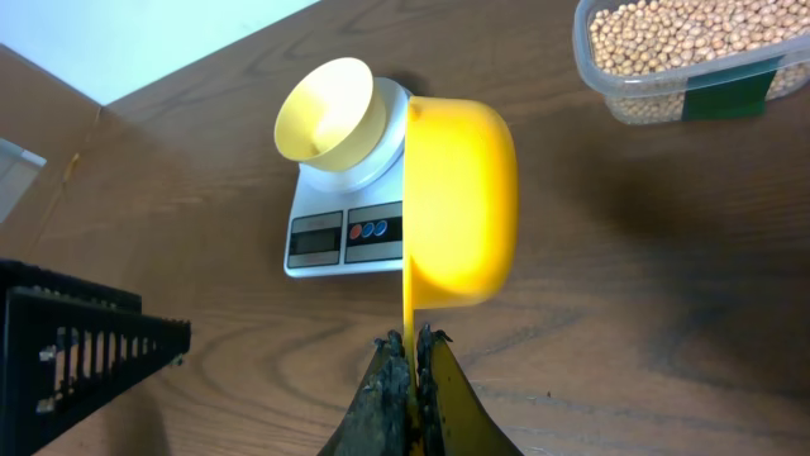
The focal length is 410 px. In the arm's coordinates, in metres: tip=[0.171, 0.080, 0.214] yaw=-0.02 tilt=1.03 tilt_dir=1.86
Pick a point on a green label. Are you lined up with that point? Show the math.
Green label: pixel (727, 100)
Spot straight below the gripper: (555, 434)
Error right in the picture ~ 0.153 m
Error up in the picture ~ 0.197 m
Picture right, in the arm's axes = (cos(yaw), sin(yaw)) = (cos(-0.02), sin(-0.02)) = (1.000, -0.020)
Picture up, in the arm's axes = (-sin(yaw), cos(yaw)) = (0.020, 1.000)
Move = error right * picture right + error up * picture up = 0.153 * (1.000, -0.020) + 0.197 * (0.020, 1.000) = (0.157, 0.194) m
Target = tip + move = (0.171, 0.080) + (0.157, 0.194) = (0.328, 0.274) m
Length of the move = sqrt(0.157**2 + 0.194**2) = 0.250 m
Lined up (within 0.02 m)? 0.250 >= 0.02, so no
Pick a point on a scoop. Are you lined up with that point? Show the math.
Scoop: pixel (460, 172)
Spot straight below the gripper: (555, 434)
Error right in the picture ~ 0.021 m (measured in the arm's xy plane; from this camera angle, the point appears left of the landing spot)
Error up in the picture ~ 0.043 m
Picture right, in the arm's axes = (cos(yaw), sin(yaw)) = (cos(-0.02), sin(-0.02)) = (1.000, -0.020)
Picture up, in the arm's axes = (-sin(yaw), cos(yaw)) = (0.020, 1.000)
Move = error right * picture right + error up * picture up = 0.021 * (1.000, -0.020) + 0.043 * (0.020, 1.000) = (0.022, 0.043) m
Target = tip + move = (0.171, 0.080) + (0.022, 0.043) = (0.193, 0.123) m
Length of the move = sqrt(0.022**2 + 0.043**2) = 0.048 m
Lined up (within 0.02 m)? 0.048 >= 0.02, so no
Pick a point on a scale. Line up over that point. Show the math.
Scale: pixel (344, 228)
Spot straight below the gripper: (555, 434)
Error right in the picture ~ -0.164 m
Error up in the picture ~ 0.184 m
Picture right, in the arm's axes = (cos(yaw), sin(yaw)) = (cos(-0.02), sin(-0.02)) = (1.000, -0.020)
Picture up, in the arm's axes = (-sin(yaw), cos(yaw)) = (0.020, 1.000)
Move = error right * picture right + error up * picture up = -0.164 * (1.000, -0.020) + 0.184 * (0.020, 1.000) = (-0.160, 0.187) m
Target = tip + move = (0.171, 0.080) + (-0.160, 0.187) = (0.011, 0.267) m
Length of the move = sqrt((-0.160)**2 + 0.187**2) = 0.246 m
Lined up already (within 0.02 m)? 0.246 >= 0.02, so no
